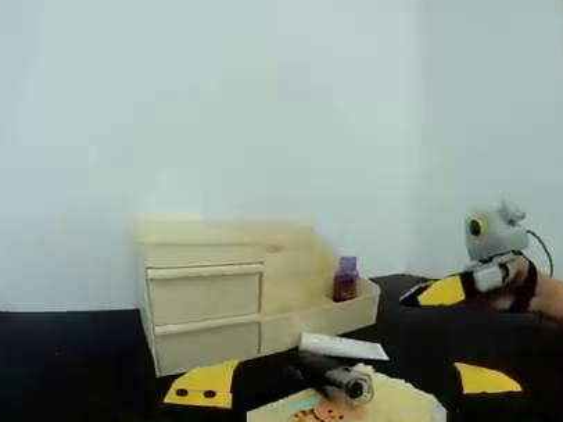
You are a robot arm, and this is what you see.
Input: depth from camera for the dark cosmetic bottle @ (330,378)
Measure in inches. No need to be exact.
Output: 8 in
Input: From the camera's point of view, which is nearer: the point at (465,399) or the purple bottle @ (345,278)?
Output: The point at (465,399)
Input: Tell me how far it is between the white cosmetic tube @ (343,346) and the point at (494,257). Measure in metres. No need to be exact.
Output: 0.22 m
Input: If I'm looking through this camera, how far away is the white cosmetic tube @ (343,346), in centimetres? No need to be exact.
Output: 33 cm
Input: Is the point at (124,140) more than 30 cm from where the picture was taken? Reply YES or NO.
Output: YES
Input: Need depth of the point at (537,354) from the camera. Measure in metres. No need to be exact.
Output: 0.27 m
